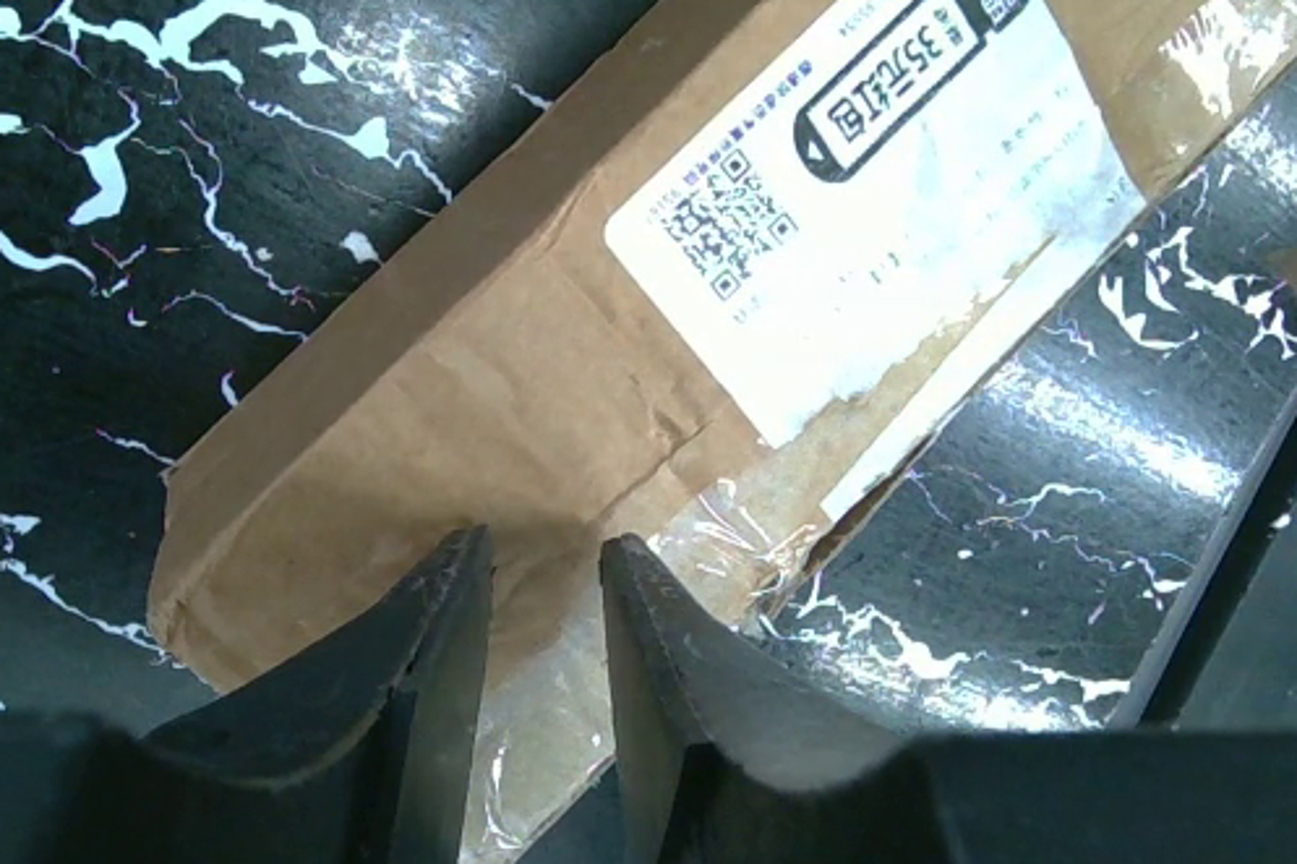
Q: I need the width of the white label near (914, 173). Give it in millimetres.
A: It's about 75 mm across.
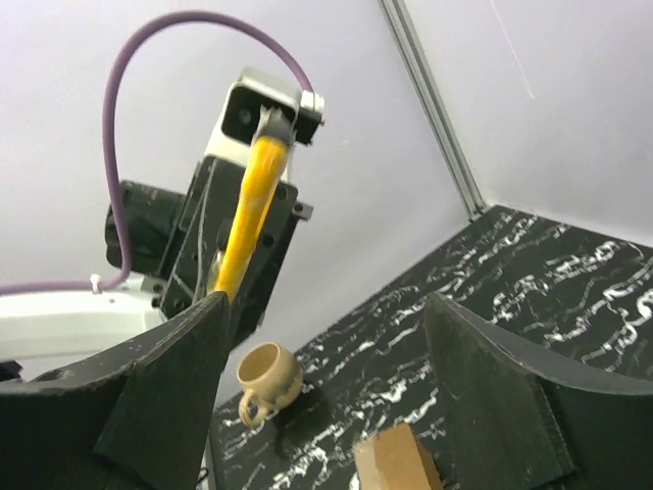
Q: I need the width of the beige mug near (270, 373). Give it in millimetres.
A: It's about 101 mm across.
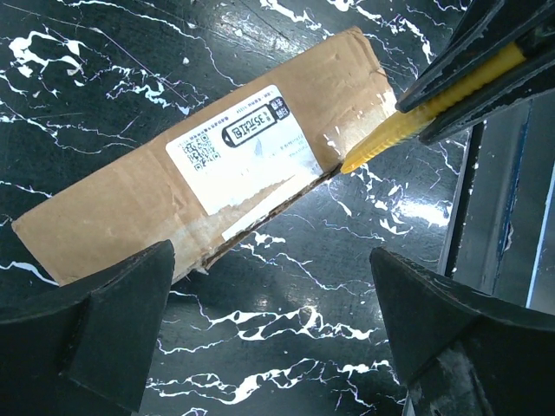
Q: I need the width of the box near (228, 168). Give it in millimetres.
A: It's about 73 mm across.
